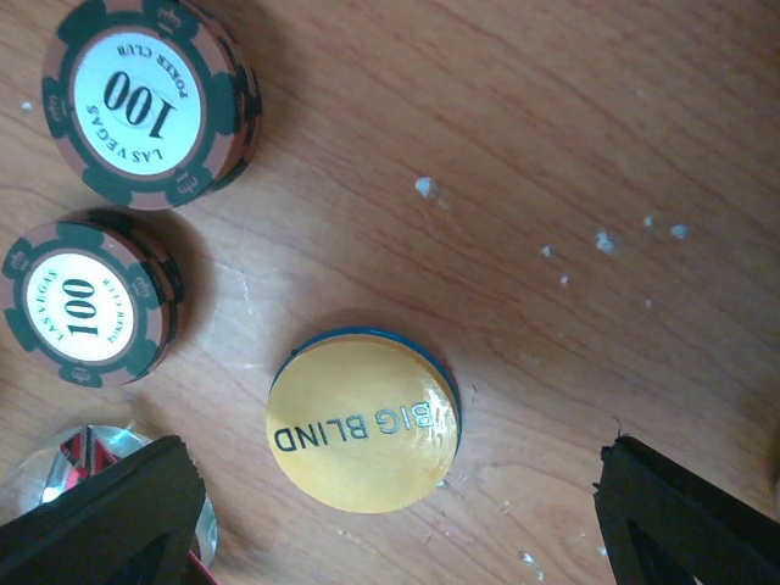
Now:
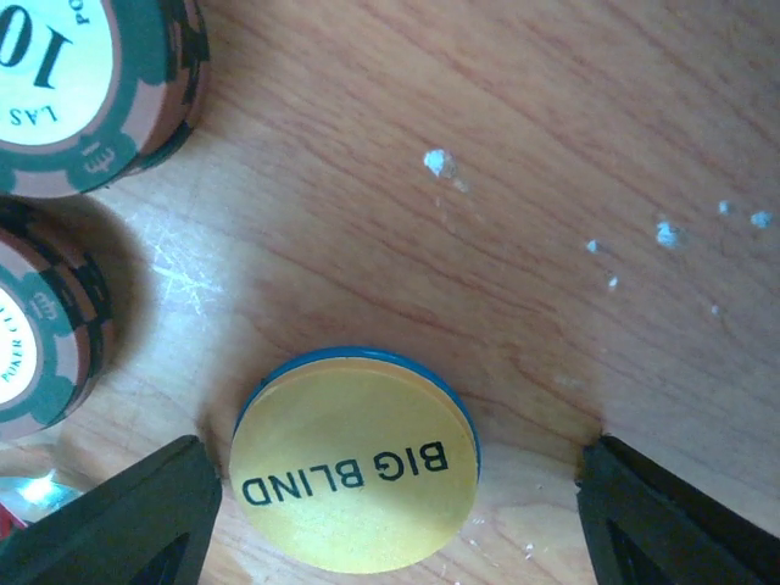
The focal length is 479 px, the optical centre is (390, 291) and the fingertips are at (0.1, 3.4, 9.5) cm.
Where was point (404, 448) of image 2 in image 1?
[399, 407]
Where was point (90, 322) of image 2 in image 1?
[170, 301]
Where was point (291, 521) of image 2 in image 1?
[312, 465]
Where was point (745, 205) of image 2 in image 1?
[666, 220]
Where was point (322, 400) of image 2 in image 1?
[335, 366]
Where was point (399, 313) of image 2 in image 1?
[396, 301]
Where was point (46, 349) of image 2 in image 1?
[140, 318]
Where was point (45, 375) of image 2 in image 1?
[138, 339]
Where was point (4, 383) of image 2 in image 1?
[109, 343]
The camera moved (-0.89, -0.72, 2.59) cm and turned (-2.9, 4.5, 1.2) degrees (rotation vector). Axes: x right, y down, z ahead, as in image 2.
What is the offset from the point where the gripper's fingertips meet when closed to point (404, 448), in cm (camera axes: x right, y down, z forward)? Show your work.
Same point in image 1: (399, 407)
Lens distortion: small
Corrected for the turn = (399, 407) rotated by (2.9, -4.5, -1.2) degrees = (364, 382)
Parallax in y = 382 − 448 = -66 px
Pixels from centre = 382 − 291 = 91 px
Depth = (focal length × move down − pixels from centre × move ahead) ÷ parallax = (479 × (-0.72) − 91 × 2.59) ÷ (-66) = (-344.88 − 235.69) ÷ (-66) = -580.57 ÷ (-66) = 8.8 cm
Right of the camera = (x − centre x) × depth ÷ focal length = (404 − 390) × 8.8 ÷ 479 = 0.3 cm
Down from the camera = (y − centre y) × depth ÷ focal length = (448 − 291) × 8.8 ÷ 479 = 2.9 cm
From the fingertips = (right, down, depth) − fingertips = (0.3, 2.9, 8.8) − (0.1, 3.4, 9.5) = (0.2, -0.5, -0.7) cm
Between the fingers? yes
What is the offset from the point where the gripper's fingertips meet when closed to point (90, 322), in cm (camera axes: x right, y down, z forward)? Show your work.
Same point in image 1: (170, 301)
Lens distortion: small
Corrected for the turn = (170, 301) rotated by (2.9, -4.5, -1.2) degrees = (123, 282)
Parallax in y = 282 − 322 = -40 px
Pixels from centre = 282 − 291 = -9 px
Depth = (focal length × move down − pixels from centre × move ahead) ÷ parallax = (479 × (-0.72) − (-9) × 2.59) ÷ (-40) = (-344.88 − (-23.31)) ÷ (-40) = -321.57 ÷ (-40) = 8.0 cm
Right of the camera = (x − centre x) × depth ÷ focal length = (90 − 390) × 8.0 ÷ 479 = -5.0 cm
Down from the camera = (y − centre y) × depth ÷ focal length = (322 − 291) × 8.0 ÷ 479 = 0.5 cm
From the fingertips = (right, down, depth) − fingertips = (-5.0, 0.5, 8.0) − (0.1, 3.4, 9.5) = (-5.1, -2.9, -1.5) cm
Between the fingers? no
